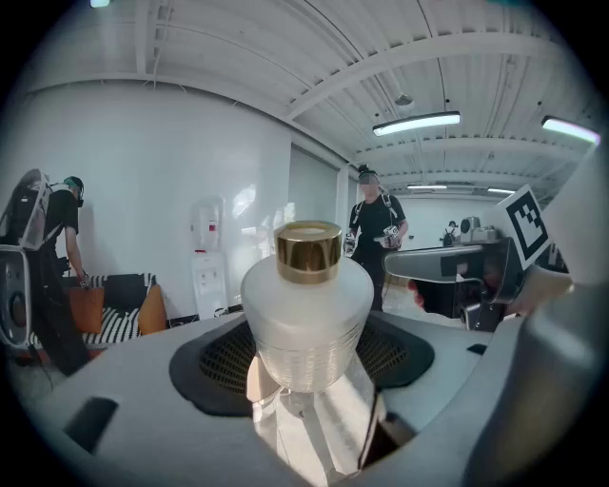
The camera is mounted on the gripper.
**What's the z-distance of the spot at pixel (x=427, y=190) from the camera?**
3.90 meters.

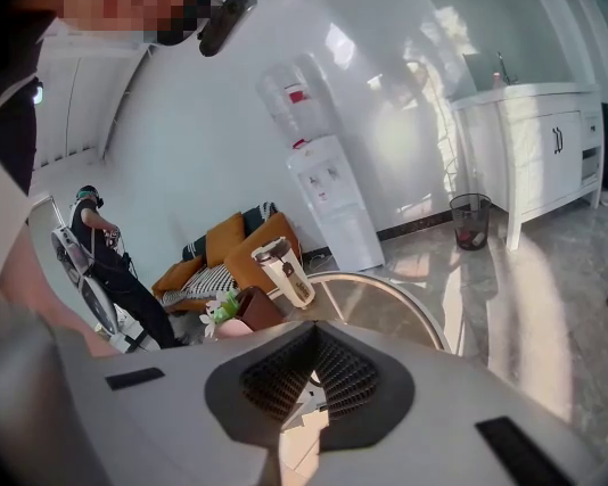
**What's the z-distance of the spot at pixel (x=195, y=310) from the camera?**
1.38 meters.

